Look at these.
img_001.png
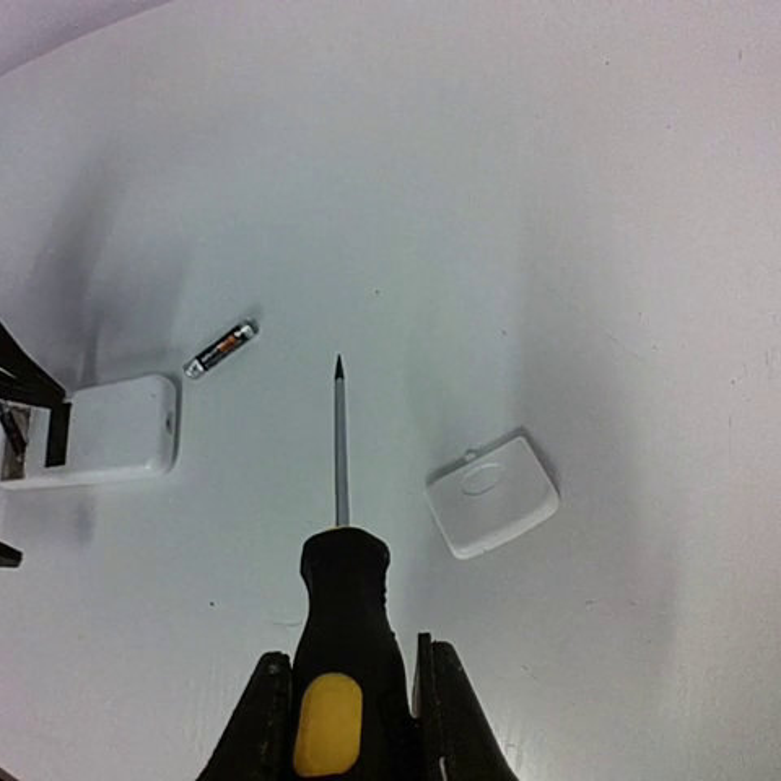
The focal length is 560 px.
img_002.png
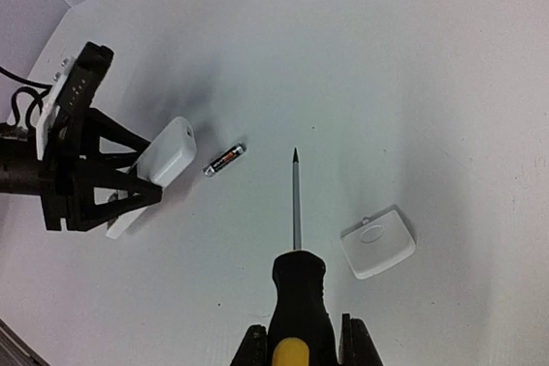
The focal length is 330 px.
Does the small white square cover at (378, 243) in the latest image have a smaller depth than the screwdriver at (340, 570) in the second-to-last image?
no
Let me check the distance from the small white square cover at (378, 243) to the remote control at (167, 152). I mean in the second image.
about 7 inches
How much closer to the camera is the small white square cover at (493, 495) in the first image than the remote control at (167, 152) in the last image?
2 inches
